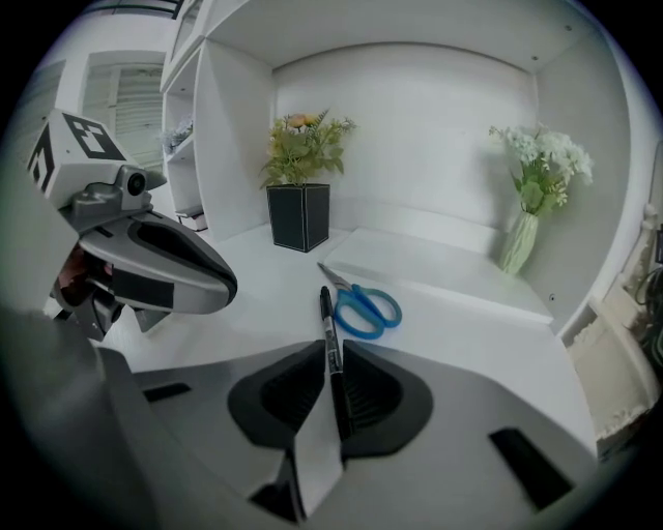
| camera range to the surface at (x=318, y=290) (cm) | 20.1 |
| deeper object, the surface at (x=209, y=353) vs the surface at (x=291, y=151) | surface at (x=291, y=151) |
| depth diff the surface at (x=396, y=204) - the surface at (x=275, y=329) (cm) | 20.8 |
| the surface at (x=233, y=221) distance from viewpoint (cm) | 36.0 |
| distance camera to the surface at (x=290, y=171) (cm) | 31.8 |
